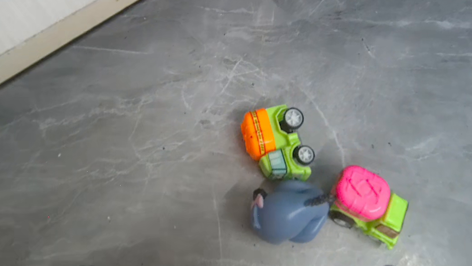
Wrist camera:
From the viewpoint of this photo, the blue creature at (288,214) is 16.7cm away.
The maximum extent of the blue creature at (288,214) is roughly 4.6cm.
